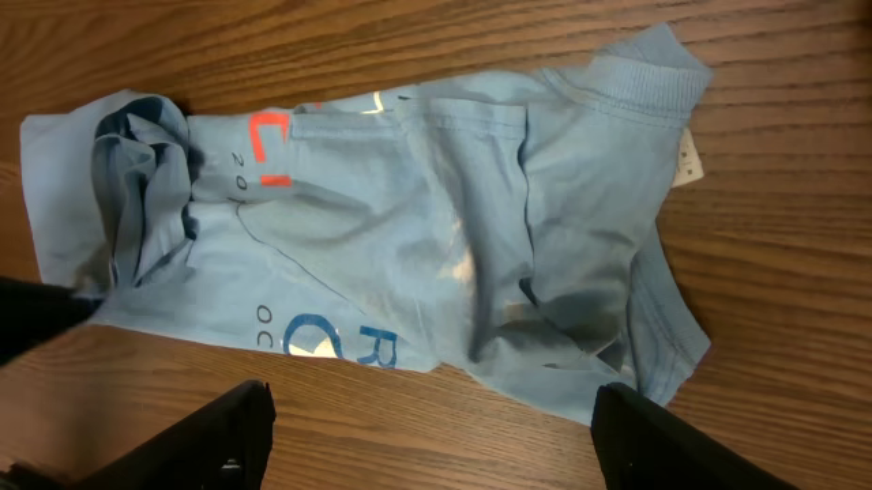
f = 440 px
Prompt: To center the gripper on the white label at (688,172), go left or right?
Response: Right

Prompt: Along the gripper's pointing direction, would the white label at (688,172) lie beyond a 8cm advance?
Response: Yes

